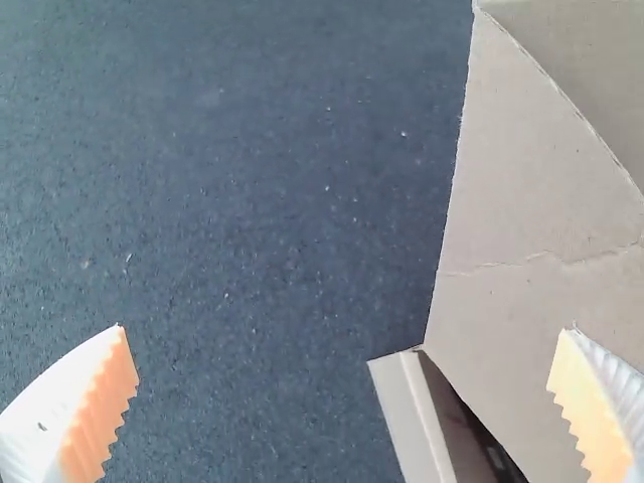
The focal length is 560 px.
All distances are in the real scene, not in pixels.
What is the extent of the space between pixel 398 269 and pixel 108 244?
15.4cm

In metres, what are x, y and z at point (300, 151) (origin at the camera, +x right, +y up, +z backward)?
(-0.025, 0.054, -0.294)

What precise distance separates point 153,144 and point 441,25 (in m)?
0.192

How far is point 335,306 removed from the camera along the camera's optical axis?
0.276 metres

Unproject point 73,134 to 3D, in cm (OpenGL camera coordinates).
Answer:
(-16.0, 6.9, -28.3)

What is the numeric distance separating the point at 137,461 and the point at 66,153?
0.176 meters

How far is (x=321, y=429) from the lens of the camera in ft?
0.855

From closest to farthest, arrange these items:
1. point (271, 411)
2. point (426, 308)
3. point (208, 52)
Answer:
point (271, 411), point (426, 308), point (208, 52)

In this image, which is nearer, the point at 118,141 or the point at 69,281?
the point at 69,281

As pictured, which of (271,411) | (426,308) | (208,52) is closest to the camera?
(271,411)

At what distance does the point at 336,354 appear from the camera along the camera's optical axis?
10.65 inches

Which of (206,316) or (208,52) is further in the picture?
(208,52)

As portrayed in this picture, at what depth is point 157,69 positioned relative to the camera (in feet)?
0.977

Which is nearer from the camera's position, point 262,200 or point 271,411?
point 271,411

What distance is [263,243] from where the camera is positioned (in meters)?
0.280

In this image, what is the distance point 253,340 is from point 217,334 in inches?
0.70

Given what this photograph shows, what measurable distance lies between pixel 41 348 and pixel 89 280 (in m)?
0.048

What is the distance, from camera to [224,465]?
0.251m

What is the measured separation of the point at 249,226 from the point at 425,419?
0.144 m

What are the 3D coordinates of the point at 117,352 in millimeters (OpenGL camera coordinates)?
(-53, -23, -115)

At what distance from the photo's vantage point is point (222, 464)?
25.1 cm

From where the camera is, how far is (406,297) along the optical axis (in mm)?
281

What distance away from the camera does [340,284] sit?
0.279 meters
